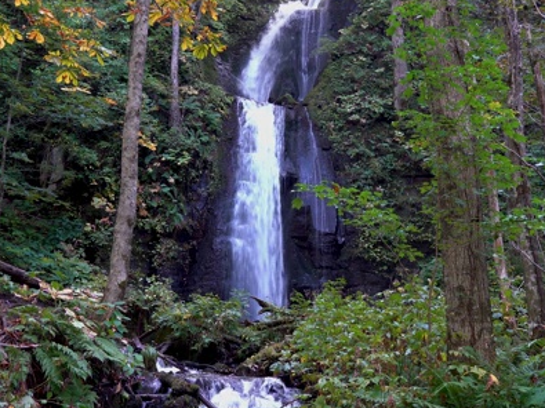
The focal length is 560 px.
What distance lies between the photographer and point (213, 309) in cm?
1141

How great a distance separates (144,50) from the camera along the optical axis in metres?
8.59

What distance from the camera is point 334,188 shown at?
4.64m

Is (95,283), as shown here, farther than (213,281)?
No

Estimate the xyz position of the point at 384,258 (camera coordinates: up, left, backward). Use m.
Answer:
(-1.65, -3.38, -16.49)

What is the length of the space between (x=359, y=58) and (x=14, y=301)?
16.3 metres

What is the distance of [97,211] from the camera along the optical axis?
15.6 metres

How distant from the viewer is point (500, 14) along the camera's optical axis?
788cm

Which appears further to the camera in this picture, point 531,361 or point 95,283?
point 95,283

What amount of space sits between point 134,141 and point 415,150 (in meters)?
4.64

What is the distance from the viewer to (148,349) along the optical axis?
8185 mm

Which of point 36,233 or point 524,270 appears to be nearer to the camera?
point 524,270

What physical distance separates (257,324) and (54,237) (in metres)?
5.52

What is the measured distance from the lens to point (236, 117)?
1884 centimetres

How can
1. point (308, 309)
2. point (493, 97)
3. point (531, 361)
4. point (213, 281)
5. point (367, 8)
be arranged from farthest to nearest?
point (367, 8), point (213, 281), point (308, 309), point (493, 97), point (531, 361)

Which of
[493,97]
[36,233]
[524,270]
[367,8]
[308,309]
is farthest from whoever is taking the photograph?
[367,8]

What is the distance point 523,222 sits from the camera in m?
4.24

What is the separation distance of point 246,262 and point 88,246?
4368 mm

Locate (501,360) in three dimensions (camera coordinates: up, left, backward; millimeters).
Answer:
(-1185, -1728, -4020)

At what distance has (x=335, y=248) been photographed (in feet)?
57.2

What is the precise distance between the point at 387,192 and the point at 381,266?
2.51m

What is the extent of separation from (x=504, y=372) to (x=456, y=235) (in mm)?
1107

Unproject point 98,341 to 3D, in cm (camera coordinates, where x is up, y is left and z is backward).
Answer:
(-149, 187, -629)
